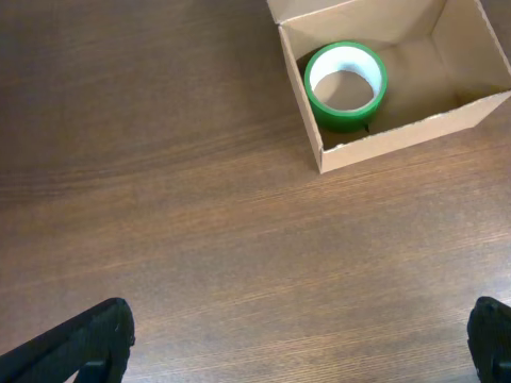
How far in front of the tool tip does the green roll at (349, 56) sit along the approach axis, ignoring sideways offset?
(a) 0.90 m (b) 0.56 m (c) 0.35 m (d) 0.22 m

(c)

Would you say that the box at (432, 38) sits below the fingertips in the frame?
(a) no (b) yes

(a)

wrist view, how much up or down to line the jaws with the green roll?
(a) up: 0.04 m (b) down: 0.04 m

(a)

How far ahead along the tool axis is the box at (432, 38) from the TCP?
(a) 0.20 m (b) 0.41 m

(b)

